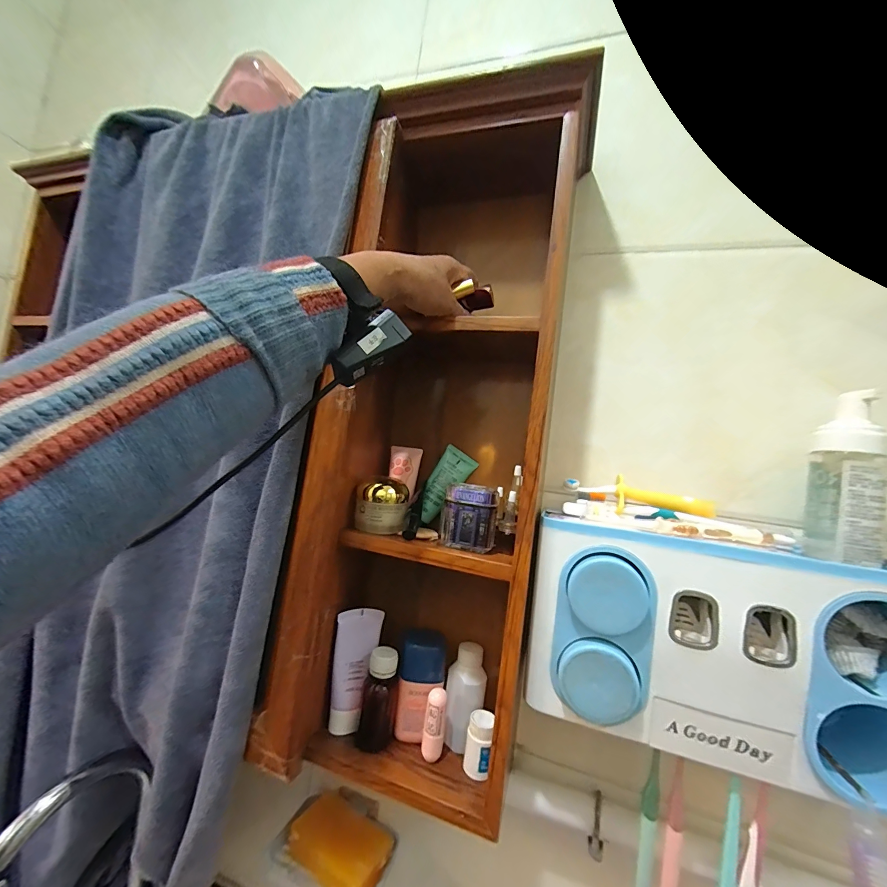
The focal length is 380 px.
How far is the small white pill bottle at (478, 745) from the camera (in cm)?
38.5
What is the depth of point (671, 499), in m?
0.362
